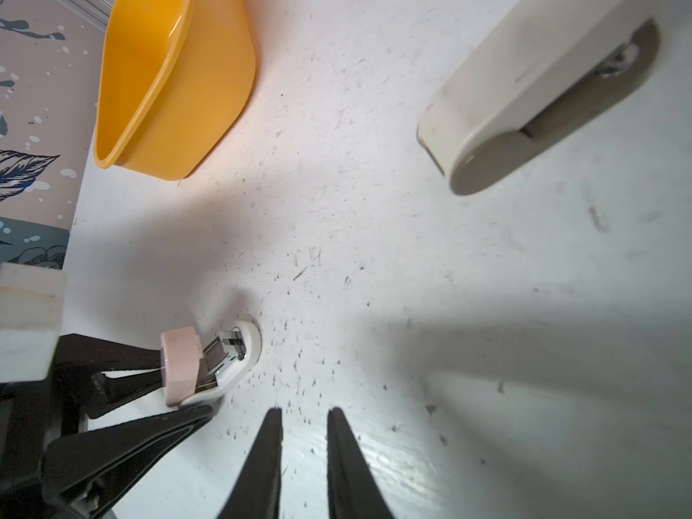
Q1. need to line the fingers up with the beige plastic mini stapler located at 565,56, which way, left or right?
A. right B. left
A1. A. right

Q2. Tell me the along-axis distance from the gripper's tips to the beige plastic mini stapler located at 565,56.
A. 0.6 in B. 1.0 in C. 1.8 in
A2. B. 1.0 in

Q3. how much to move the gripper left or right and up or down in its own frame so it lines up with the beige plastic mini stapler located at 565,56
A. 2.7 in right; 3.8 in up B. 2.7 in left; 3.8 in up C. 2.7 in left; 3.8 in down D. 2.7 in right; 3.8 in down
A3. A. 2.7 in right; 3.8 in up

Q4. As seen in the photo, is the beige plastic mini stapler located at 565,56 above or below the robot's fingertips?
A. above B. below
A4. A. above

